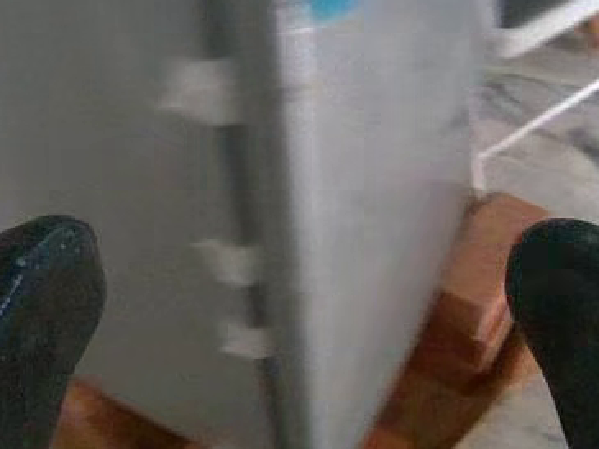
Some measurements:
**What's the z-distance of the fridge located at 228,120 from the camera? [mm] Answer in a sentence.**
The distance between the lens and the fridge located at 228,120 is 314mm.

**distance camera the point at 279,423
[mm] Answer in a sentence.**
The estimated depth of the point at 279,423 from the camera is 519mm.

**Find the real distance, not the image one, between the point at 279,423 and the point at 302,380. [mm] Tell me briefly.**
Straight-line distance, the point at 279,423 to the point at 302,380: 83mm.

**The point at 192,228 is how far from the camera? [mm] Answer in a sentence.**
From where the picture was taken, the point at 192,228 is about 391mm away.

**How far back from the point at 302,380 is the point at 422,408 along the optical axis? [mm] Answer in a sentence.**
Along the optical axis, the point at 422,408 is offset behind the point at 302,380 by 433mm.

